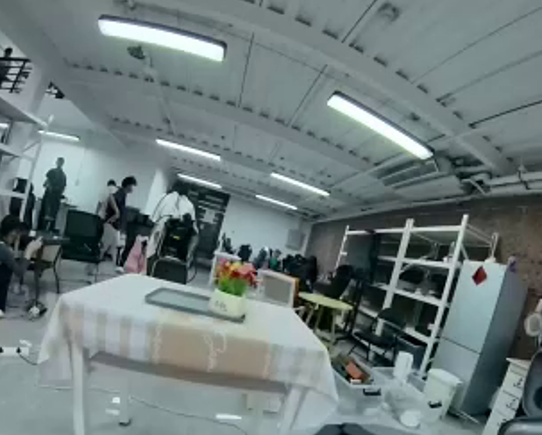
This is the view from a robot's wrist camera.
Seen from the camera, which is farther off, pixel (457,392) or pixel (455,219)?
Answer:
Pixel (455,219)
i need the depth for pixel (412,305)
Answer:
3.34 m
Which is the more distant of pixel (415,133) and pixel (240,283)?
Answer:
Pixel (415,133)
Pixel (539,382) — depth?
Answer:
0.86 m
